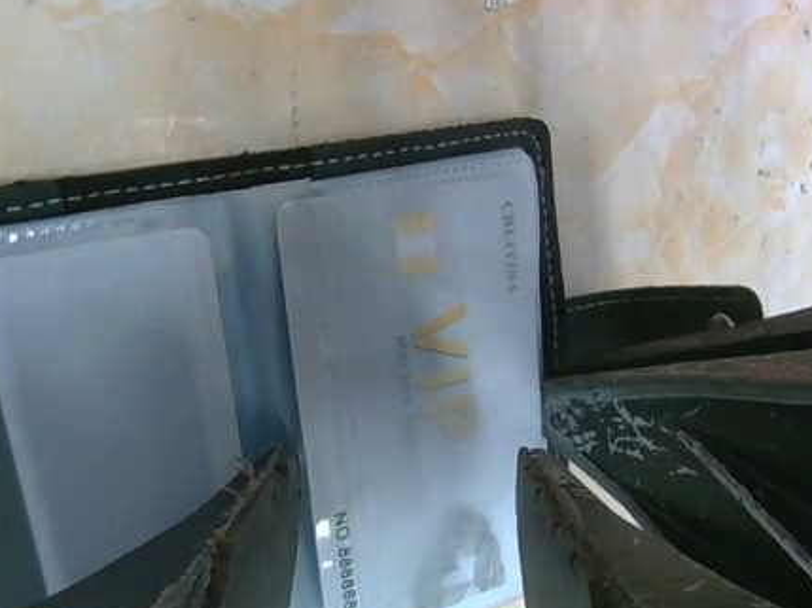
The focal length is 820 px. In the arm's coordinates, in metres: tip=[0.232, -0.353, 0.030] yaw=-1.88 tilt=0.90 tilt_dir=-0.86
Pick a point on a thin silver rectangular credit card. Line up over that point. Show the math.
Thin silver rectangular credit card: at (406, 249)
Spot straight below the gripper: (379, 458)
Error right in the image ≈ 0.005 m
Error up in the image ≈ 0.040 m
Image right, in the arm's axes = (cos(yaw), sin(yaw)) = (cos(-1.88), sin(-1.88)) = (-0.304, -0.953)
Image up, in the arm's axes = (-sin(yaw), cos(yaw)) = (0.953, -0.304)
Move = error right × image right + error up × image up = 0.005 × (-0.304, -0.953) + 0.040 × (0.953, -0.304) = (0.037, -0.017) m
New position = tip + move = (0.232, -0.353) + (0.037, -0.017) = (0.269, -0.370) m
Length of the move = √(0.037² + (-0.017)²) = 0.041 m
Lined up to begin with (within 0.02 m)? 0.041 ≥ 0.02, so no
